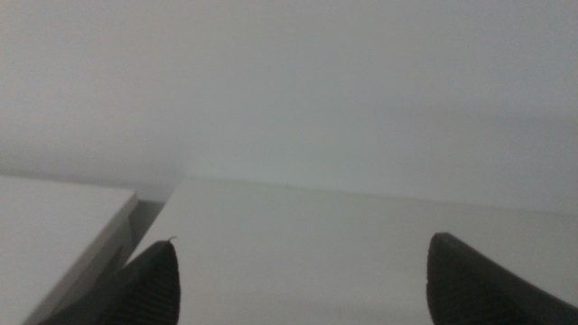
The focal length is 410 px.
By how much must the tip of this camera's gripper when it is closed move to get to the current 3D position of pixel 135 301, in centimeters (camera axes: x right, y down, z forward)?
(-3.8, 0.1, -2.9)

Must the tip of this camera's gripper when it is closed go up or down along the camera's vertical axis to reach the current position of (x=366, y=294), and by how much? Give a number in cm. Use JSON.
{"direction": "down", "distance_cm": 11.9}

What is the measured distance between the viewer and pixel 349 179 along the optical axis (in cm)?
66.4

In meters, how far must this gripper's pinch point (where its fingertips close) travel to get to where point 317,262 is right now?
0.402

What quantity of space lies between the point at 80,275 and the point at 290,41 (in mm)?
402

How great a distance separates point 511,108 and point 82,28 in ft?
2.050

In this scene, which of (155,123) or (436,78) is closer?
(436,78)

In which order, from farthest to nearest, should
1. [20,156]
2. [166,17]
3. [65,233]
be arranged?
[20,156], [166,17], [65,233]

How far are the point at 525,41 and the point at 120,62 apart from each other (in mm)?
566

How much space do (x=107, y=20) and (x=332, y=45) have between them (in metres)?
0.320

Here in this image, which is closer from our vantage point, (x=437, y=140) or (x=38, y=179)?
(x=437, y=140)

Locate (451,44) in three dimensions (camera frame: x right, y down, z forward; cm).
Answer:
(21.4, -16.3, 55.8)

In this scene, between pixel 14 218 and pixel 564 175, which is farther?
pixel 564 175

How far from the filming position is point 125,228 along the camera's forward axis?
603 mm

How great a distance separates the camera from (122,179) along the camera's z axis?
0.695 meters

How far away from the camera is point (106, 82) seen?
61.8 centimetres

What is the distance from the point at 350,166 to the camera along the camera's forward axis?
0.653 m

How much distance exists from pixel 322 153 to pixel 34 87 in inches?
17.93

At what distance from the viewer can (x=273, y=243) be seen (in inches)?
21.16

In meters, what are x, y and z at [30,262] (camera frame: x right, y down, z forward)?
(-0.303, 0.113, 0.472)

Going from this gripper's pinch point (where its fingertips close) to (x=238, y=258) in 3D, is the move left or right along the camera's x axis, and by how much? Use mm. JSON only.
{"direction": "left", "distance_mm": 71}

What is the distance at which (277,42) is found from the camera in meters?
0.575

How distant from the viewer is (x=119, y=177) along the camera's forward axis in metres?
0.694

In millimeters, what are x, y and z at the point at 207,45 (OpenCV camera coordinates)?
(-123, -170, 583)

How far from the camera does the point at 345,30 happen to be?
0.561m

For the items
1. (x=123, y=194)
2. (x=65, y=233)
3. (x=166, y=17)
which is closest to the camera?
(x=65, y=233)

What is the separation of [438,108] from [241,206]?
0.324m
